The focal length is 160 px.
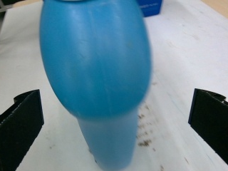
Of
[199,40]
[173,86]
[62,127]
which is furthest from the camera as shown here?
[199,40]

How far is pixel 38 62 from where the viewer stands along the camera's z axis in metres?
0.289

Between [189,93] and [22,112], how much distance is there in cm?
22.6

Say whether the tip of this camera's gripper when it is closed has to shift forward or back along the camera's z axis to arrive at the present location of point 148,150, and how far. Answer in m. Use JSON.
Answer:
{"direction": "forward", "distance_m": 0.077}

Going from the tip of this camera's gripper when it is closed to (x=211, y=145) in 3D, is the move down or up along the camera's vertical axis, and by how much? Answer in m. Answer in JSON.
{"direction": "down", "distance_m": 0.025}

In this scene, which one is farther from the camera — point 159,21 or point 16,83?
point 159,21

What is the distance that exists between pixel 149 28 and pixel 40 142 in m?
0.300

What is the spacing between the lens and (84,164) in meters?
0.180

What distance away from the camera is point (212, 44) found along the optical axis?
299mm

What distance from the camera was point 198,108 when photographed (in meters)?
0.095

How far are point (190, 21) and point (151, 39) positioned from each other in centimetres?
10.5

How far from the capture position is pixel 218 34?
31.6 cm

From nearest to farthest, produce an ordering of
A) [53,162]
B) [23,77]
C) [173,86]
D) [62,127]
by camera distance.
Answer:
1. [53,162]
2. [62,127]
3. [173,86]
4. [23,77]

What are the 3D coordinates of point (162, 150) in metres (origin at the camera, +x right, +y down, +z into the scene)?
(0.057, 0.077, 0.189)

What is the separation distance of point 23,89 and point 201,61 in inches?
11.99

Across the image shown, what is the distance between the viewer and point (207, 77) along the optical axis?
25.3 centimetres

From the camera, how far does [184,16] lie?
36.1 centimetres

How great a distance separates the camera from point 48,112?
22.2 centimetres

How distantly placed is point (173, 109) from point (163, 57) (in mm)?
104

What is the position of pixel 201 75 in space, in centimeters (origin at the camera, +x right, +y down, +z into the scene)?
(13.6, -1.6, 25.7)

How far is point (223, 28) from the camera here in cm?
32.6

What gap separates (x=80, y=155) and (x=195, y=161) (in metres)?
0.133

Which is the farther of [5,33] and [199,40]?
[5,33]

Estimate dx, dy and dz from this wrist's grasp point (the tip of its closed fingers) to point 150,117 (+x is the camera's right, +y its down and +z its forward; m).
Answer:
(0.051, 0.037, 0.103)

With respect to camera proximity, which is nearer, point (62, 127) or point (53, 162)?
point (53, 162)

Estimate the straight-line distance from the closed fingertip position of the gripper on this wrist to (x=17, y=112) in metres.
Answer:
0.062

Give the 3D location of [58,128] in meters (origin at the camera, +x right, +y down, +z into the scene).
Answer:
(-0.077, 0.060, 0.207)
